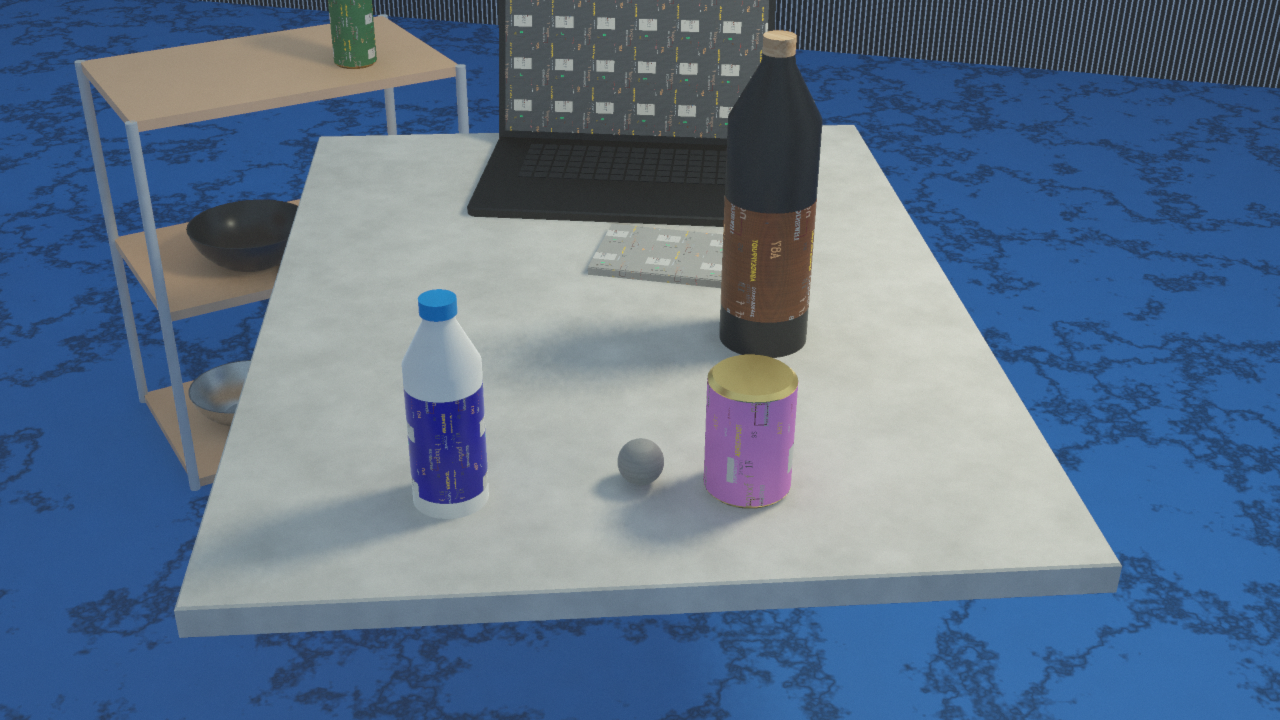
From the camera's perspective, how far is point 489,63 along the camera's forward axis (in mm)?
4208

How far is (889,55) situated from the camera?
429.2 cm

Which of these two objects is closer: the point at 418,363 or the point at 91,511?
the point at 418,363

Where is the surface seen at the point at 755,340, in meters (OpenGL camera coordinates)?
(0.113, 0.019, -1.402)

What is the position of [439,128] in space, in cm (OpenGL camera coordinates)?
(-52.4, 60.5, -373.7)

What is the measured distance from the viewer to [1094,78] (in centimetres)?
413.3

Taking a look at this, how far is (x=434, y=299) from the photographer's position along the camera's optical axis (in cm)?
110.6

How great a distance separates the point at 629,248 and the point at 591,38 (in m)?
0.385

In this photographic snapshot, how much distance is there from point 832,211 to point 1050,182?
6.248ft

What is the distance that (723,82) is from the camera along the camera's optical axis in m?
1.855

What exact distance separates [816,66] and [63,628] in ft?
9.360

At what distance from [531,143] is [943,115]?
2.228m

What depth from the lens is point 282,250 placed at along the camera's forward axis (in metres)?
2.237

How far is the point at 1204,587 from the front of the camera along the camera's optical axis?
2.108m

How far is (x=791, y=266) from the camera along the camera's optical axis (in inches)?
53.75

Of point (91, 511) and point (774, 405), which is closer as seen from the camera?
point (774, 405)

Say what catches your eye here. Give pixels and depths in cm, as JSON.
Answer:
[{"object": "laptop", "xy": [618, 108], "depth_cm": 187.5}, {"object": "ball", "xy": [640, 461], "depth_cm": 119.3}]

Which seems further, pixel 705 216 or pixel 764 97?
pixel 705 216
